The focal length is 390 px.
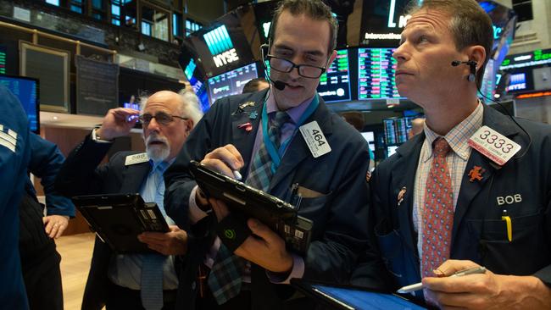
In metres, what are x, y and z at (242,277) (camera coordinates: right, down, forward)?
(-0.11, 0.42, 1.32)

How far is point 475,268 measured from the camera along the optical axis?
91 cm

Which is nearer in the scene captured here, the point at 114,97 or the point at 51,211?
the point at 51,211

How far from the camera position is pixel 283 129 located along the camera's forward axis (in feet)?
4.61

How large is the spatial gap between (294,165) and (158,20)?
16.8 meters

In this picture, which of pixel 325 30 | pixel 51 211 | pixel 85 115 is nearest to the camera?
pixel 325 30

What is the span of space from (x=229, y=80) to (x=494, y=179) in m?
3.78

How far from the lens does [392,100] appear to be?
4.35 meters

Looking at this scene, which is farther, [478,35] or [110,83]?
[110,83]

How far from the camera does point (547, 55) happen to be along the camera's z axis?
1019cm

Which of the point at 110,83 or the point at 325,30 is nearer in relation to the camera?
the point at 325,30

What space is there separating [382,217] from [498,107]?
3153mm

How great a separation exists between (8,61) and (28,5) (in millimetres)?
6985

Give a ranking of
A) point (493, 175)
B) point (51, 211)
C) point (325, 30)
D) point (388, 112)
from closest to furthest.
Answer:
1. point (493, 175)
2. point (325, 30)
3. point (51, 211)
4. point (388, 112)

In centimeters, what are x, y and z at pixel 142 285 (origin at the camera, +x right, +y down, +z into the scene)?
(-58, 57, 171)

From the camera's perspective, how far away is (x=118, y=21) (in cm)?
1466

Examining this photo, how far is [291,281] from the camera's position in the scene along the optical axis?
0.94 meters

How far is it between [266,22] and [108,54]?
6.02 m

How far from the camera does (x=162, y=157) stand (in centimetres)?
204

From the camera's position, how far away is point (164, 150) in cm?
205

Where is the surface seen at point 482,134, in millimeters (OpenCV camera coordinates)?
(646, -65, 1217)

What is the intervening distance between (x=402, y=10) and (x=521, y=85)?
850 centimetres

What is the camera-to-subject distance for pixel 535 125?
3.84 ft
